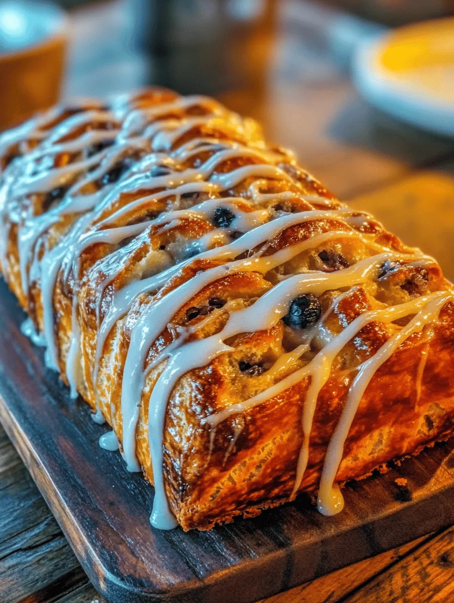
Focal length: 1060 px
(1) How wide must the gripper open to fit around the blueberry seen at [303, 312]?
Solution: 1.3 cm
(2) How far does the camera sit from the blueberry seen at [303, 312]?
Solution: 33.8 cm
